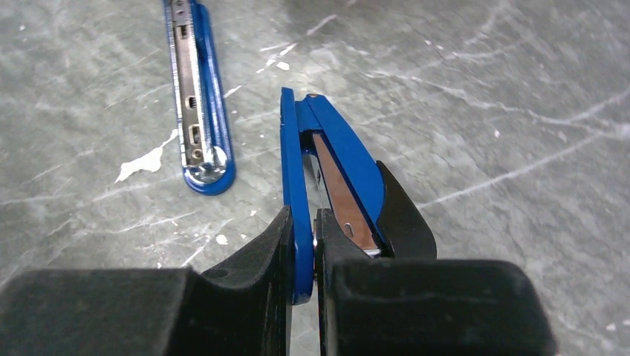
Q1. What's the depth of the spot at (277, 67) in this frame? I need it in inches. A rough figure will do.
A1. Around 10 in.

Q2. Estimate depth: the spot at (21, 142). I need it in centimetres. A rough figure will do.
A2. Roughly 24 cm from the viewpoint.

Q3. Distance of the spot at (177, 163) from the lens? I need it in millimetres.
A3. Looks like 238 mm.

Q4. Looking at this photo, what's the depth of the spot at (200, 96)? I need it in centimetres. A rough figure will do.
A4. 22 cm, roughly.

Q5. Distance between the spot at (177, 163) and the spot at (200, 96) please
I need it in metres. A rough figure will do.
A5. I get 0.05 m.

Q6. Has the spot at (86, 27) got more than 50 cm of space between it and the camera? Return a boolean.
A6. False

